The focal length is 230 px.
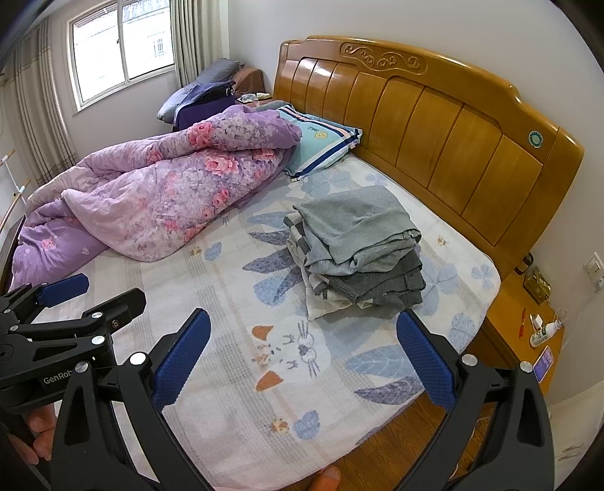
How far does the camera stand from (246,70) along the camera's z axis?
73.88 inches

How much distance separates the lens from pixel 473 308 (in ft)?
1.780

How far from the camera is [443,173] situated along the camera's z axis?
731 millimetres

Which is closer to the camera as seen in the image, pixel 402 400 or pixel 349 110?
pixel 402 400

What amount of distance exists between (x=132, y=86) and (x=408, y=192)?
10.851 ft

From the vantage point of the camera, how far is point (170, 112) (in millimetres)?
1806

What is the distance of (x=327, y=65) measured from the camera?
3.305 feet

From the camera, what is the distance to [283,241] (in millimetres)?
716

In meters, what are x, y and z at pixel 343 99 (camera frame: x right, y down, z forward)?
(0.213, -0.764, 1.016)

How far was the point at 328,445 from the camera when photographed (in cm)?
35.4

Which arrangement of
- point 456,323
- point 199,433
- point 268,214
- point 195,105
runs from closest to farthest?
point 199,433
point 456,323
point 268,214
point 195,105

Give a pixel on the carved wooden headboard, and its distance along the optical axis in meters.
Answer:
(434,125), 0.695 meters

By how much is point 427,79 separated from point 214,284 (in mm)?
1055

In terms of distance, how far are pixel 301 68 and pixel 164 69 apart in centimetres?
224.9

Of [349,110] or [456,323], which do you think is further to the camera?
[349,110]

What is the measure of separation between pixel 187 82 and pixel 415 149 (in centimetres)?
300.0

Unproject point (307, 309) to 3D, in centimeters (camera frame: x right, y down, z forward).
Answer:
(1.2, 15.2, 56.9)

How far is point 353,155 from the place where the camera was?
42.54 inches
